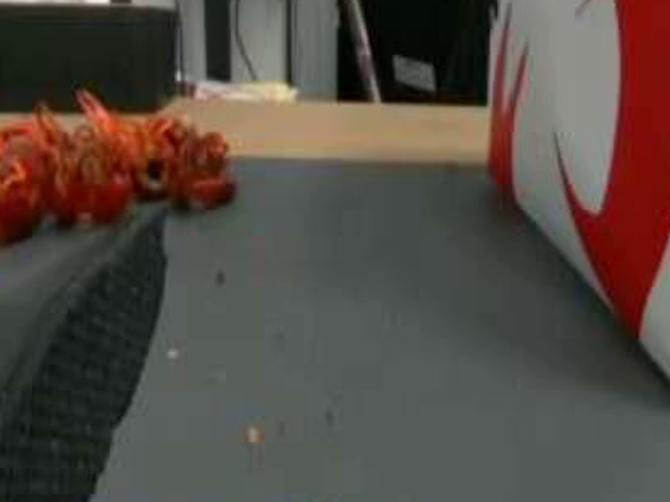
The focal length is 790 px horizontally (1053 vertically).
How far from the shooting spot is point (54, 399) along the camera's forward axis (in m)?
0.095

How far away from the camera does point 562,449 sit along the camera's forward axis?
257 mm

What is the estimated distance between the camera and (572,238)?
1.221 ft

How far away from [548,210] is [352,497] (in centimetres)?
20.4

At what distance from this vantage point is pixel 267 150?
62.9 centimetres

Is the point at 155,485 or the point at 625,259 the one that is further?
the point at 625,259

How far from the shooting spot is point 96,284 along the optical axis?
10.5cm

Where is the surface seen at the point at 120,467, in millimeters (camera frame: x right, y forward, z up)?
(-67, 258, -51)

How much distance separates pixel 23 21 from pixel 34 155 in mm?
313

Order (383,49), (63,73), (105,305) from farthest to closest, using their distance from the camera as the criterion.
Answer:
(383,49) → (63,73) → (105,305)

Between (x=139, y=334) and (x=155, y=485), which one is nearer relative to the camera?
(x=139, y=334)

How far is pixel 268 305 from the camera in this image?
1.189 ft

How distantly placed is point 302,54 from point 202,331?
1791 mm

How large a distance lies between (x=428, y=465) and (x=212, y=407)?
0.083m

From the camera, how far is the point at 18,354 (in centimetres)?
9.3

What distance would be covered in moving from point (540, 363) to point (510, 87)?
17.7 centimetres

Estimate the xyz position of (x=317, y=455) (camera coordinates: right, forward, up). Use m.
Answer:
(-0.005, 0.261, -0.050)

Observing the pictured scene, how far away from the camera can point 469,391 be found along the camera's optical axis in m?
0.291

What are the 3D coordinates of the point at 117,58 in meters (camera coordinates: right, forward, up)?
(-0.201, 0.751, 0.136)

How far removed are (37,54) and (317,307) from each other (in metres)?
0.500

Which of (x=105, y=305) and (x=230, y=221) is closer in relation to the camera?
(x=105, y=305)

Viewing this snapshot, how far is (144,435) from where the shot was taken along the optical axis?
27.4cm

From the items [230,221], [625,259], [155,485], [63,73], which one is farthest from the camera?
[63,73]
